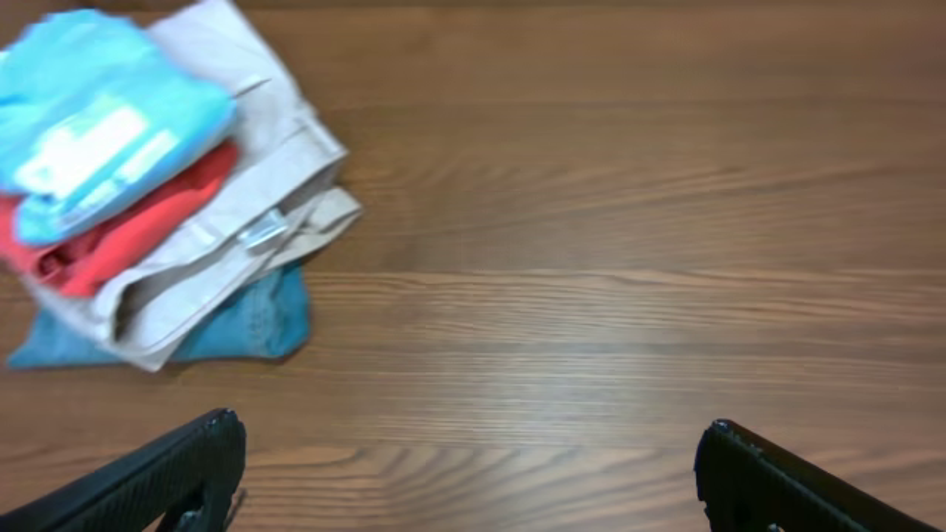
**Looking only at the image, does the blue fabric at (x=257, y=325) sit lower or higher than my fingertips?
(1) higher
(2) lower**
(1)

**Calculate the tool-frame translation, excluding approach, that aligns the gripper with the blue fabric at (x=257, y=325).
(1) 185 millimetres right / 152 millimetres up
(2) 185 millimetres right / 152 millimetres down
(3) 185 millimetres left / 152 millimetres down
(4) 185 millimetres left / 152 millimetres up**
(3)

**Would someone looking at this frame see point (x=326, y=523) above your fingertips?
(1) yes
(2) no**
(2)

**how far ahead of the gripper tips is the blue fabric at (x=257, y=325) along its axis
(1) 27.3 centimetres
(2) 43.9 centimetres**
(1)

